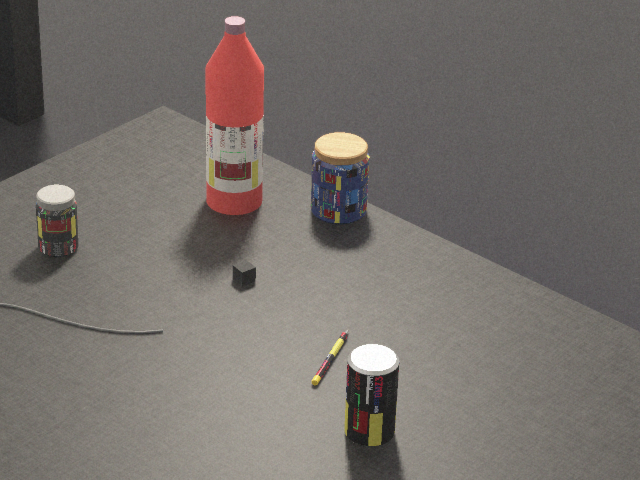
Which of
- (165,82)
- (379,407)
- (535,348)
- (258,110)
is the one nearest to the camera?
(379,407)

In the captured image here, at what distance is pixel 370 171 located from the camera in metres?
4.747

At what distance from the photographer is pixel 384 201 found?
4.621 metres

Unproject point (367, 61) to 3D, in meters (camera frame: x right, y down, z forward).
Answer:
(0.137, -0.516, 5.283)

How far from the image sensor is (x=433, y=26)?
5492mm

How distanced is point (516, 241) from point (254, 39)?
127.6 centimetres

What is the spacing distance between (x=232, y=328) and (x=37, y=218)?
0.353 metres

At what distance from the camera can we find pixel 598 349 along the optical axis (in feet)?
8.406

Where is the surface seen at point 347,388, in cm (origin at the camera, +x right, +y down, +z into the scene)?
(3.5, 19.0, 233.8)

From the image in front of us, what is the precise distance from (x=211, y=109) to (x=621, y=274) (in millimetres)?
1855

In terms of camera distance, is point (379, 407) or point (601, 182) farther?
point (601, 182)

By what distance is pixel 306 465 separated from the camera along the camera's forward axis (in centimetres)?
232.9

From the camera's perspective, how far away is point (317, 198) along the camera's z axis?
2.811 meters

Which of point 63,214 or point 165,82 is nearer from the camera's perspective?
point 63,214

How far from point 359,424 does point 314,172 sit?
0.570m

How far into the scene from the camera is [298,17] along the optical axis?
551.9 cm

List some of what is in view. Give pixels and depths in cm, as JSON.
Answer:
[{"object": "pen", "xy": [330, 358], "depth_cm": 251.2}, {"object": "block", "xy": [244, 273], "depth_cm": 266.2}]

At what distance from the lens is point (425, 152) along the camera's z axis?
484.0 centimetres
